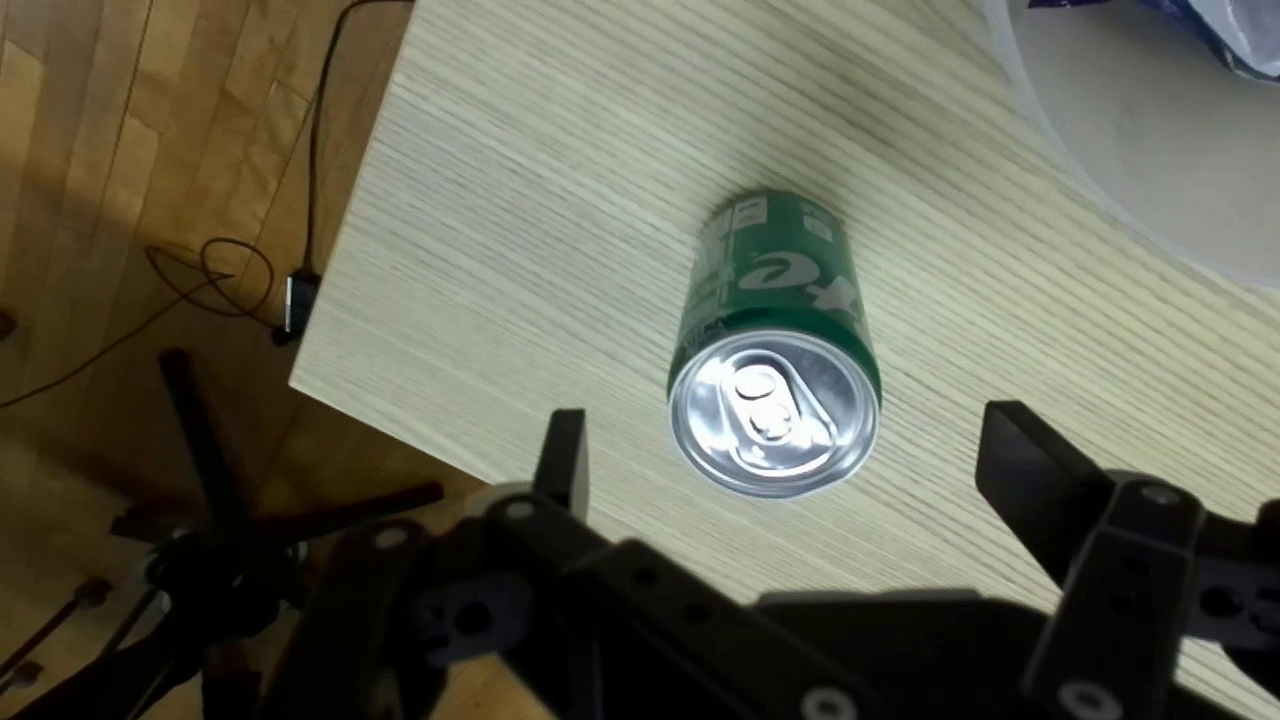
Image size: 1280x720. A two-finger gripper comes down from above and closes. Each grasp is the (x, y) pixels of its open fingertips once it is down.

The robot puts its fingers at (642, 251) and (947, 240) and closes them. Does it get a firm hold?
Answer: No

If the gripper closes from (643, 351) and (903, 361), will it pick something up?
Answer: Yes

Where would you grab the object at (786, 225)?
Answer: [[640, 361], [907, 353]]

